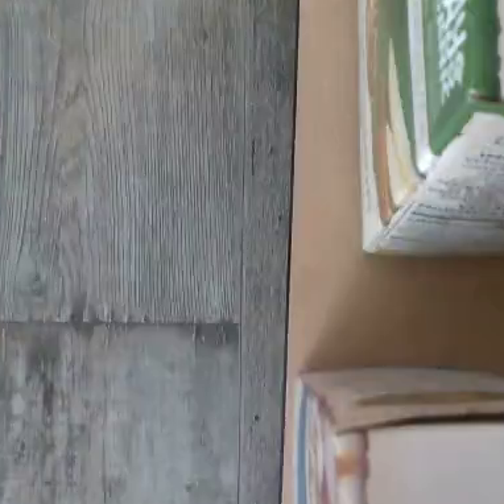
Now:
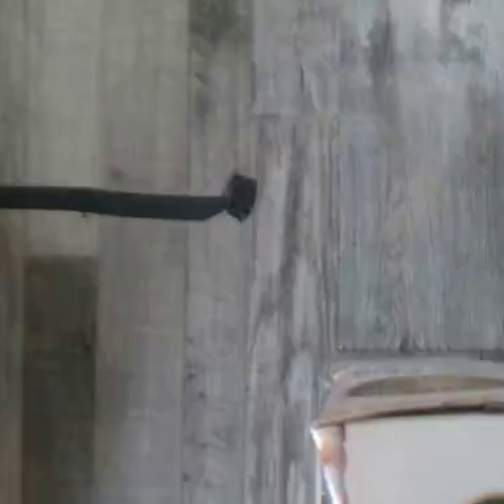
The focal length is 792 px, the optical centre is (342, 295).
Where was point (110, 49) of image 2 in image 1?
out of view
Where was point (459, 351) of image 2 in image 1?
[164, 324]
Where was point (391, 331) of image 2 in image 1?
[56, 294]
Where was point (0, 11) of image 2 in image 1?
out of view
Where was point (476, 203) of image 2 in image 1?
[196, 99]
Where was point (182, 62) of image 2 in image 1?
out of view
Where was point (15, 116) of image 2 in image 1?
out of view
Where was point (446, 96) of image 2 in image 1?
out of view
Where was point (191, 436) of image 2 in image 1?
out of view
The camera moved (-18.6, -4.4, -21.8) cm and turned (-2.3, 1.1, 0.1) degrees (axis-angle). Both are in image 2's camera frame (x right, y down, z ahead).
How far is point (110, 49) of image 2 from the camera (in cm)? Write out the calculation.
Match in image 1: out of view, so can't triangulate
Depth ≈ 61.3 cm
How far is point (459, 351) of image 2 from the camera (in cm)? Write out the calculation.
Match in image 1: (164, 324)
Lens distortion: small
Corrected for the turn = (164, 324) rotated by (2.3, -1.1, -0.1) degrees = (148, 293)
Disparity in x = 148 - 459 = -311 px
Pixels from centre = 148 - 342 = -194 px
Depth = (focal length · move right - pixels from centre · move ahead) / disparity = (792 · (-18.6) - (-194) · (-21.8)) / (-311) = (-14731.2 - 4229.2) / (-311) = -18960.4 / (-311) = 61.0 cm
